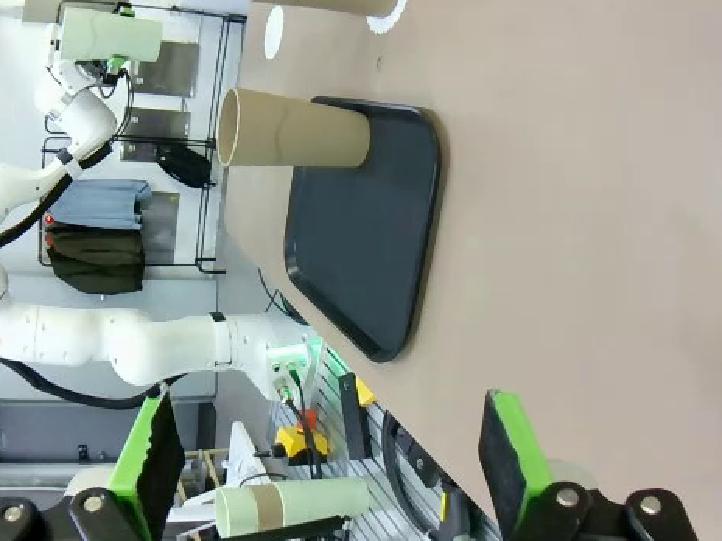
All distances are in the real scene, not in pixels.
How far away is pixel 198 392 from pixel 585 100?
15.889 ft

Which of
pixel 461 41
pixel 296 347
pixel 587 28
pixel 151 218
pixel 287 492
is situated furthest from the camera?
pixel 151 218

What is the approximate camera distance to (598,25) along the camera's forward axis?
34.2 centimetres

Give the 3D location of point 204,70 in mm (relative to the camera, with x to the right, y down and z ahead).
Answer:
(-1197, -1551, 4062)

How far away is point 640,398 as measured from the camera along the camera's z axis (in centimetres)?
32.2

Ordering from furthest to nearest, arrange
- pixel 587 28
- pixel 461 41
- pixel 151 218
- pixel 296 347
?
pixel 151 218 > pixel 296 347 > pixel 461 41 > pixel 587 28

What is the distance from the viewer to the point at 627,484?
0.323 meters

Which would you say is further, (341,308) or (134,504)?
(341,308)

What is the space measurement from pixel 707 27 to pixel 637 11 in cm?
5.6

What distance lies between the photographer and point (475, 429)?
1.516 ft

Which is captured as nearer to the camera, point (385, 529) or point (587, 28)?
point (587, 28)

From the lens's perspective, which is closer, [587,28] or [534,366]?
[587,28]

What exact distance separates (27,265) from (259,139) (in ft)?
13.578

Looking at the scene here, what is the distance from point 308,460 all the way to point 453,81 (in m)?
0.785

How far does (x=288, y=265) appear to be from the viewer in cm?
80.7

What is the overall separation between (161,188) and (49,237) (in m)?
0.973

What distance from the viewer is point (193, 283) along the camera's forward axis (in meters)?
4.515

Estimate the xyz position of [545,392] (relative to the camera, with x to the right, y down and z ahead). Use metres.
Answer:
(0.136, 0.090, 0.394)

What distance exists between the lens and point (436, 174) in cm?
50.2

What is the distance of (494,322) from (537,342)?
0.051 meters

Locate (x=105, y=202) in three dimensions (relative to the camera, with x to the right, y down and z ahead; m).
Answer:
(-1.917, -0.505, 3.914)

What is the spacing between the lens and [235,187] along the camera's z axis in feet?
3.630

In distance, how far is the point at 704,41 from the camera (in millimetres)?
270
